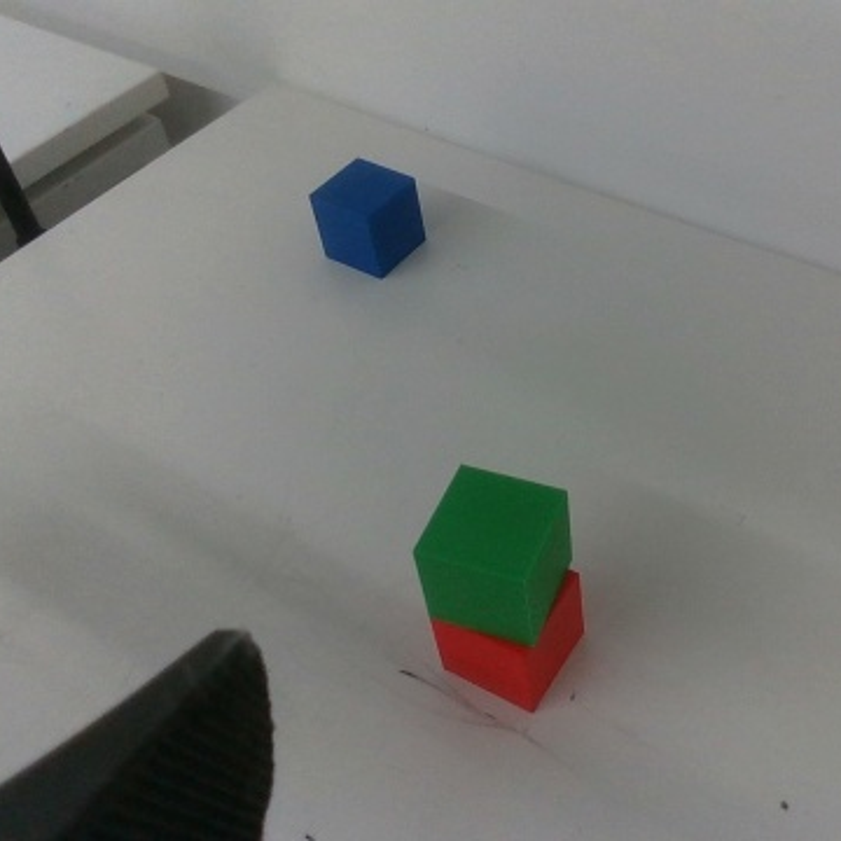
A curtain drawn across the picture starting from the right side would cover which first, the green cube at (496, 538) or the blue cube at (365, 202)?
A: the blue cube
B: the green cube
-> B
Treating the image as a 2D array with row 0 at the bottom, is the blue cube at (365, 202) in a higher-numbered row than the green cube at (496, 538)?
A: yes
B: no
-> A
Suppose someone rolled the blue cube at (365, 202) directly at the green cube at (496, 538). Would it head toward the left or right of the photo?
A: right
B: left
-> A
Suppose a depth sensor read the blue cube at (365, 202) as exactly as far away as the green cube at (496, 538), and the reading for the green cube at (496, 538) was accurate. Was the reading for the blue cube at (365, 202) too low or too high?
A: too low
B: too high
-> A
If each object's y is its pixel distance from the top edge of the image, which is farther from zero, the blue cube at (365, 202) or the green cube at (496, 538)?
A: the blue cube
B: the green cube
-> B
